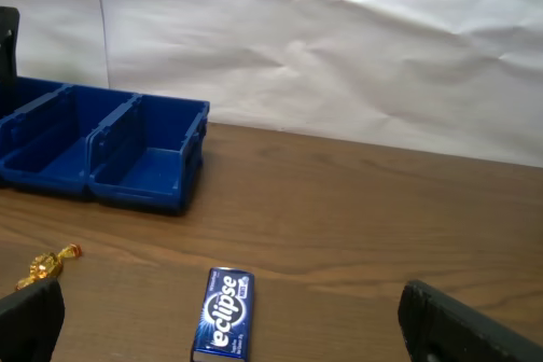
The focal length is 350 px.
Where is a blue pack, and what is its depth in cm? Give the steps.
Position in the image: (221, 339)
Opposite edges: (201, 313), (251, 319)
Apparent size = sqrt((251 - 201)**2 + (319 - 313)**2) = 50 px
True size ~ 3.7 cm
Distance from the camera = focal length * true size / apparent size = 350 * 3.7 / 50 = 25.9 cm
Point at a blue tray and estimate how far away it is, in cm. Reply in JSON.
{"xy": [103, 142], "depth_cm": 38.1}
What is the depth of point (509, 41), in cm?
50.5
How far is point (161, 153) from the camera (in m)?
0.505
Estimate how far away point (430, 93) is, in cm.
55.6
